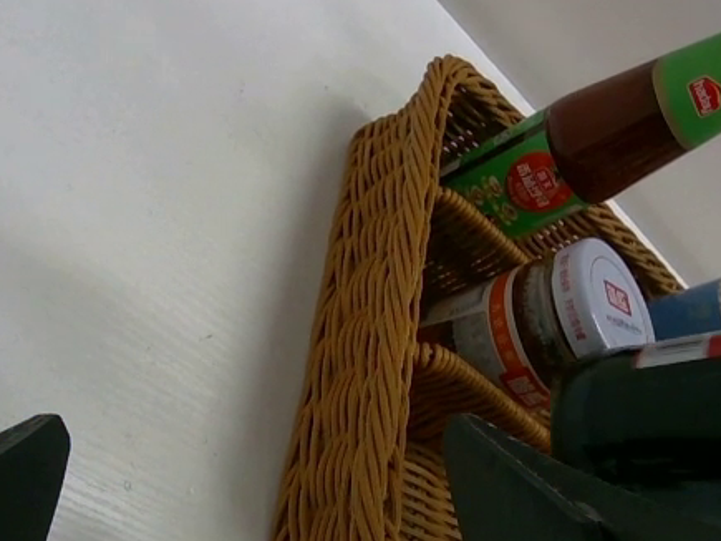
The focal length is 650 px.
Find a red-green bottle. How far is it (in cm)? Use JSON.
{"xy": [625, 125], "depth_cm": 27.0}
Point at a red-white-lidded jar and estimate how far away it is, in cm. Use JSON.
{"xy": [567, 307], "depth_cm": 24.0}
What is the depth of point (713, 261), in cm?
65.8
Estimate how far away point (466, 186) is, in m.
0.324
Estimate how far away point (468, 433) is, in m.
0.132
